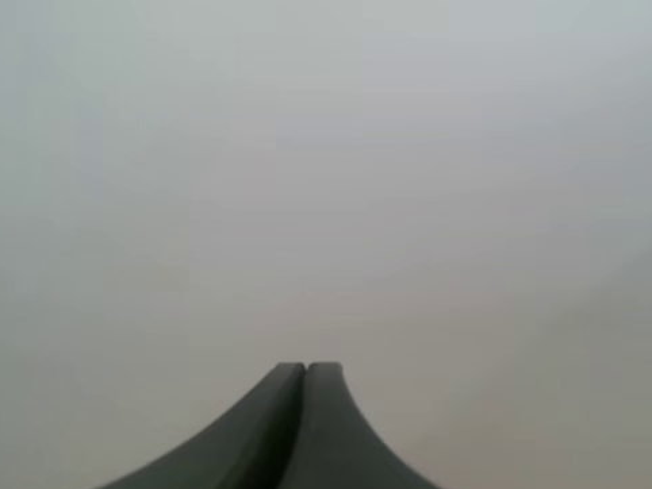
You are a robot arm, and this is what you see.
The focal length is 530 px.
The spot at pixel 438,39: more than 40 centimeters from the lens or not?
Yep.

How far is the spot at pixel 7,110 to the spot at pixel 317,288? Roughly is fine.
About 31 centimeters apart.

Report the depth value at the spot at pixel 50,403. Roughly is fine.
Maybe 52 centimeters.

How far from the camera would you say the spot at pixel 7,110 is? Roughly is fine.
It's roughly 48 centimeters from the lens.

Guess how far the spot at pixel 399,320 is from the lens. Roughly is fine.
Roughly 52 centimeters.

